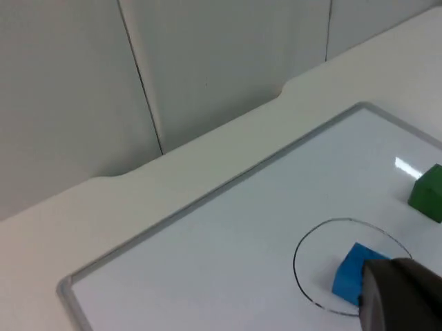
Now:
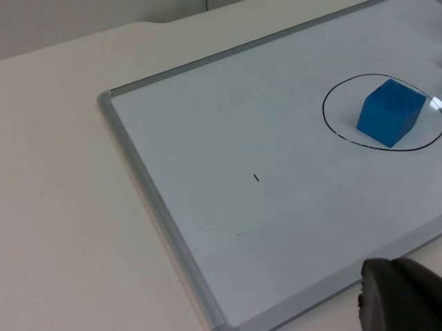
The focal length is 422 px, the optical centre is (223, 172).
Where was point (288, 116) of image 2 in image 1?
[260, 284]
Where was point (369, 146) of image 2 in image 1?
[347, 314]
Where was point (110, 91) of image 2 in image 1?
[69, 277]
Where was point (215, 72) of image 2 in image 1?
[179, 233]
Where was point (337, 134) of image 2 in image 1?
[313, 302]
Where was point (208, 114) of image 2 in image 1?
[177, 291]
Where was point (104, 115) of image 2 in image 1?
[65, 309]
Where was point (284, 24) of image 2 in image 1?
[241, 163]
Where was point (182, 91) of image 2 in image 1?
[147, 263]
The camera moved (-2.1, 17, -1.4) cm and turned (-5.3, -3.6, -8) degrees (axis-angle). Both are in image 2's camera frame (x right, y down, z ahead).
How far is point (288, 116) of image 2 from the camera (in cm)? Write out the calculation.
Match in image 1: (260, 284)
Lens distortion: small
Without the rotation = (260, 284) rotated by (5.3, 3.6, 8) degrees = (273, 250)
Shift in y = 250 - 116 = 134 px
Pixels from centre = 250 - 172 = 78 px
Depth = (focal length * move down - pixels from centre * move ahead) / shift = (422 * 17 - 78 * (-1.4)) / 134 = (7174 - (-109.2)) / 134 = 7283.2 / 134 = 54.4 cm
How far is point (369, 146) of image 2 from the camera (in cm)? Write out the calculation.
Match in image 1: (347, 314)
Lens distortion: small
Without the rotation = (347, 314) rotated by (5.3, 3.6, 8) degrees = (354, 291)
Shift in y = 291 - 146 = 145 px
Pixels from centre = 291 - 172 = 119 px
Depth = (focal length * move down - pixels from centre * move ahead) / shift = (422 * 17 - 119 * (-1.4)) / 145 = (7174 - (-166.6)) / 145 = 7340.6 / 145 = 50.6 cm
